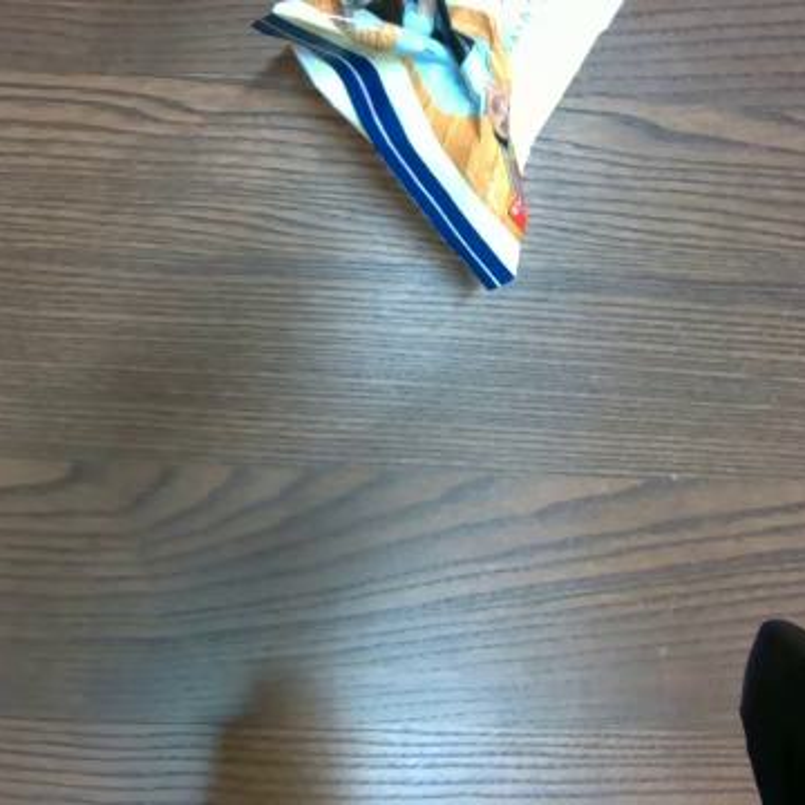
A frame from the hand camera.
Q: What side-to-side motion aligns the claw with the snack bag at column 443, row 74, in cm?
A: 3.0 centimetres to the right.
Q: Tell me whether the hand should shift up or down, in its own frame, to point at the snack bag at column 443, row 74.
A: Up.
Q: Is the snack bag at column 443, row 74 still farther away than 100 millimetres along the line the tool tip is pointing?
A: Yes.
